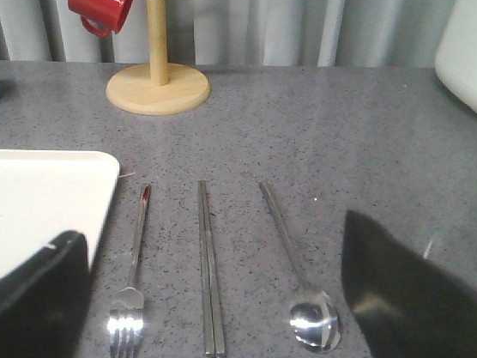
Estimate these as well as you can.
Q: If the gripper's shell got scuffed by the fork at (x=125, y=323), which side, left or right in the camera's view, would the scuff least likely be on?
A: right
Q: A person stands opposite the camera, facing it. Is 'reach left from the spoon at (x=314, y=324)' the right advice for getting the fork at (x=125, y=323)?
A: no
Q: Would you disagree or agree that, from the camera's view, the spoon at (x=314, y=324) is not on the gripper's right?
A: disagree
